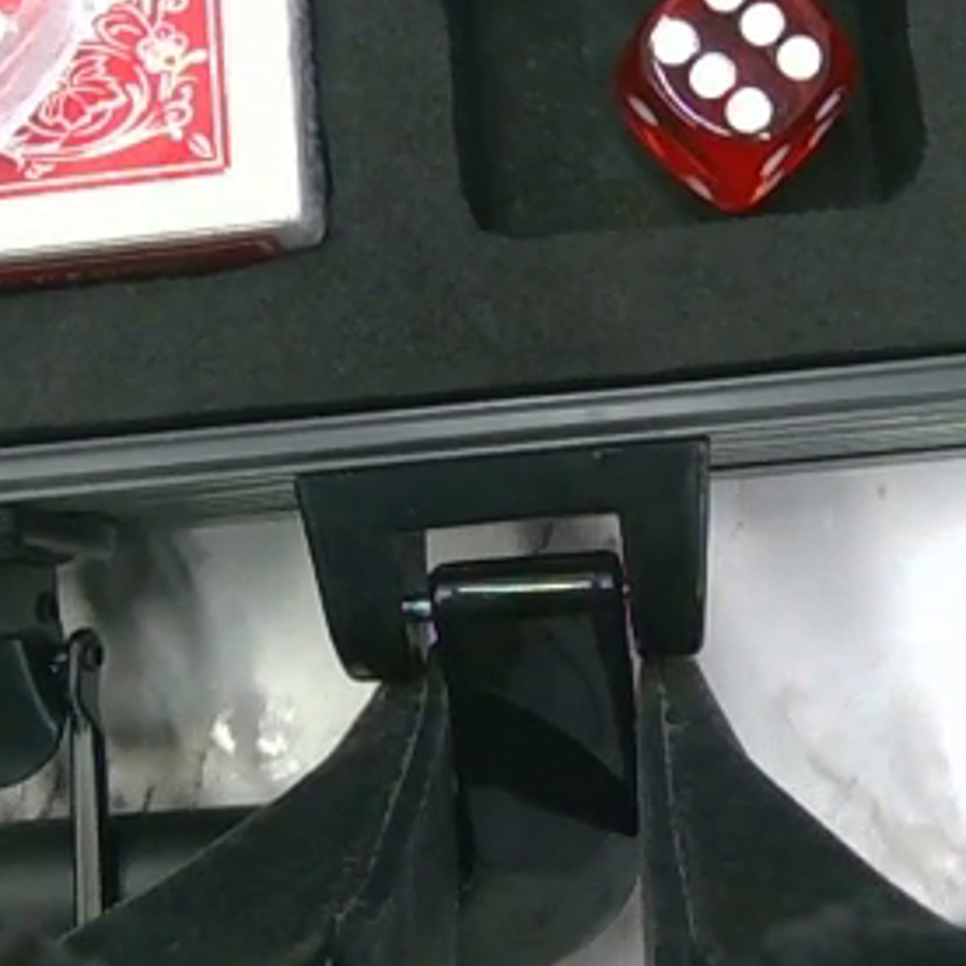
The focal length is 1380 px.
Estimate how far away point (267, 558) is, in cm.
16.8
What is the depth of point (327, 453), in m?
0.118
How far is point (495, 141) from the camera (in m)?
0.139
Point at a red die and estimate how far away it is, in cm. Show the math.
Location: (736, 75)
Edge pixels: (656, 159), (814, 0)
Span in the image = sqrt((814 - 656)**2 + (159 - 0)**2) = 224 px
True span ~ 2.1 cm
Distance from the camera = focal length * true span / span in the image = 1380 * 2.1 / 224 = 12.9 cm
